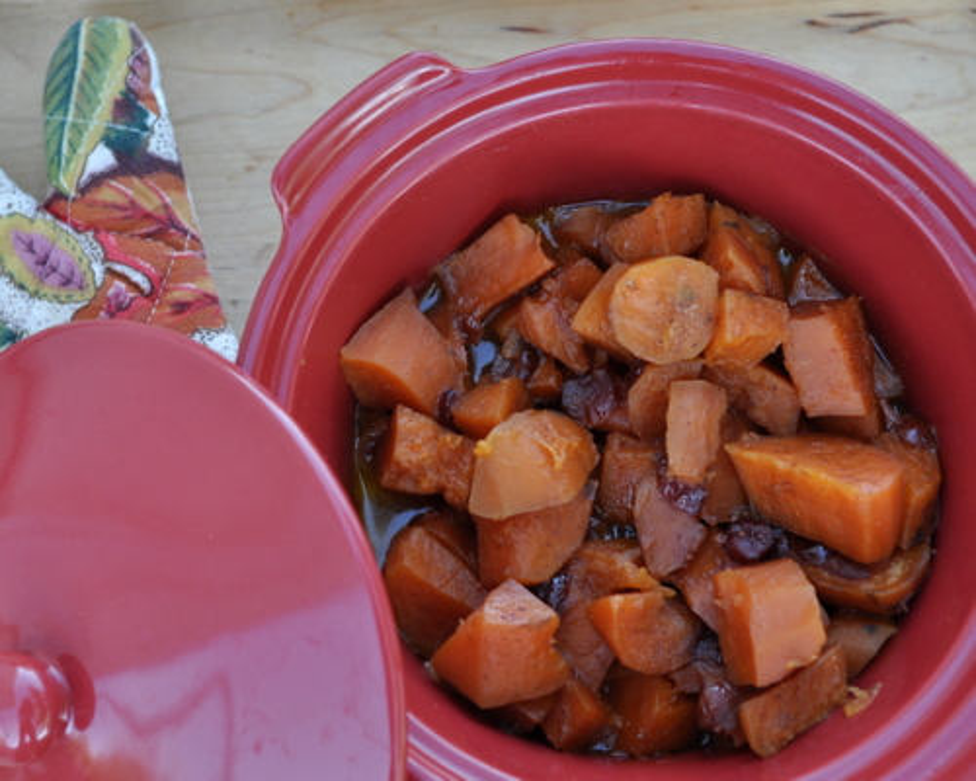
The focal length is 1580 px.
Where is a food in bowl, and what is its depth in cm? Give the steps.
Pixel: (639, 475)
Edges: (393, 299), (879, 645)
Size in pixels = √((879 - 393)² + (645 - 299)²) = 597 px
Actual size ≈ 16.7 cm
Distance = focal length × actual size / size in pixels = 1580 × 16.7 / 597 = 44.2 cm
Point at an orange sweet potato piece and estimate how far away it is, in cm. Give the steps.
Pixel: (826, 491)
Edges: (727, 450), (902, 522)
Size in pixels = √((902 - 727)² + (522 - 450)²) = 189 px
Actual size ≈ 5.1 cm
Distance = focal length × actual size / size in pixels = 1580 × 5.1 / 189 = 42.6 cm
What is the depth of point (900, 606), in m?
0.443
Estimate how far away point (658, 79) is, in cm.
45.1
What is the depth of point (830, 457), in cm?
43.1
